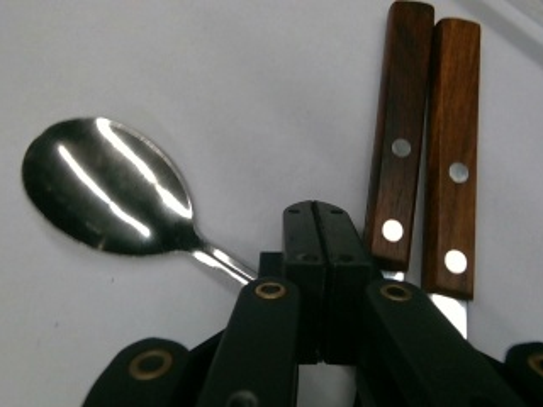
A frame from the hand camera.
Question: Give me the depth of point <358, 83>. In m, please. No need to be exact. Format: JSON
Answer: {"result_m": 0.12}

Question: Which is farther from the spot the photo was taken from, point <292, 250> or point <336, 80>? Format: JSON
Answer: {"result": "point <336, 80>"}

Question: Between point <197, 89> and point <94, 150>, what's closest to the camera? Format: JSON
Answer: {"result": "point <94, 150>"}

Question: Estimate depth: point <11, 109>. In m, please. No need to be exact. Format: JSON
Answer: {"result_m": 0.12}

Question: Work out how far point <448, 265> is from the camera's viewpoint. In m, please. No need to be exact. Format: JSON
Answer: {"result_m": 0.10}

